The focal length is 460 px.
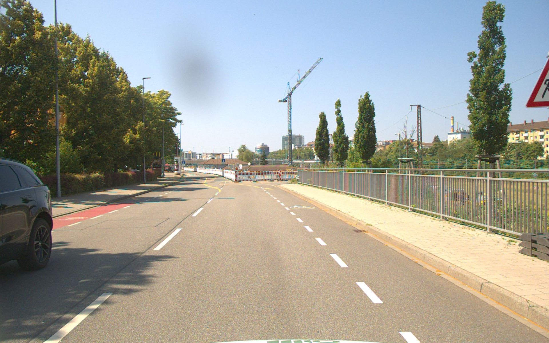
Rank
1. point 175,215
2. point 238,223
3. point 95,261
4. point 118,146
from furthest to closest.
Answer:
point 118,146 > point 175,215 > point 238,223 > point 95,261

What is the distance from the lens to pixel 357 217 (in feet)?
44.6

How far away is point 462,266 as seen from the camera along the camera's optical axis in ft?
22.4

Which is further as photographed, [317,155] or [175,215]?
[317,155]

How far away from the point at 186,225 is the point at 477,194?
730 centimetres

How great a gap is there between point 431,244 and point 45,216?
677 centimetres

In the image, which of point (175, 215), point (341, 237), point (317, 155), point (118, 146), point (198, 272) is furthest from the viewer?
point (317, 155)

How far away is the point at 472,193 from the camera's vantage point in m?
10.8

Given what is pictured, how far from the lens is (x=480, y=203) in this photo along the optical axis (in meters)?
10.5

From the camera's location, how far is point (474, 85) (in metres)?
13.3

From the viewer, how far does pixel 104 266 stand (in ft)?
24.0

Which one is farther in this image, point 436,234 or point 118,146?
point 118,146

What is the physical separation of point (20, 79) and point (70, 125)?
8.18m

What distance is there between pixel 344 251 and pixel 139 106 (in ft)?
136

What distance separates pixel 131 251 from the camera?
861 centimetres

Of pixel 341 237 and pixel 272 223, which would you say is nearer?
pixel 341 237

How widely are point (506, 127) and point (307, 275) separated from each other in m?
9.37

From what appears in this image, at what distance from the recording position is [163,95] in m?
76.9

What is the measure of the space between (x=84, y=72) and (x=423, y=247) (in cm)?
3016

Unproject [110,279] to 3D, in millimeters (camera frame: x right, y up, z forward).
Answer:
(-2303, -1441, 6305)

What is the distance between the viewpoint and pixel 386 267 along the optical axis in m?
7.35

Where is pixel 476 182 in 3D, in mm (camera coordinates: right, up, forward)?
(4539, -303, 10593)

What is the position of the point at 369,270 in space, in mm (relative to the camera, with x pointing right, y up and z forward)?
(1383, -1473, 7033)
